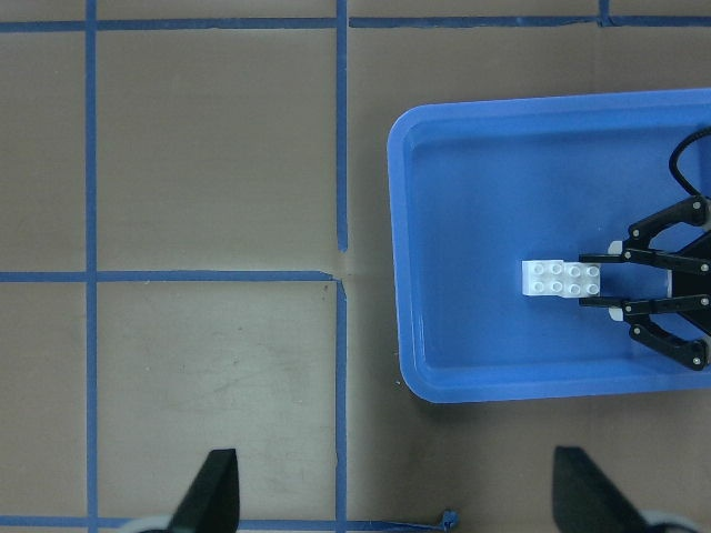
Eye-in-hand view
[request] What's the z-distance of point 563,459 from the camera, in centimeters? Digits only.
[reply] 13.8
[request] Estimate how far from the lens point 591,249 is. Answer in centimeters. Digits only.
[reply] 48.5
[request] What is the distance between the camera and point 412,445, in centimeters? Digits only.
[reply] 49.0
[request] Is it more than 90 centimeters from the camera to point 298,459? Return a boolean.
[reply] false
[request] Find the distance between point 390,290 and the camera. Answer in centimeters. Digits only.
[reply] 48.9
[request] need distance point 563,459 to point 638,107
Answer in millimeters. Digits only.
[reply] 415
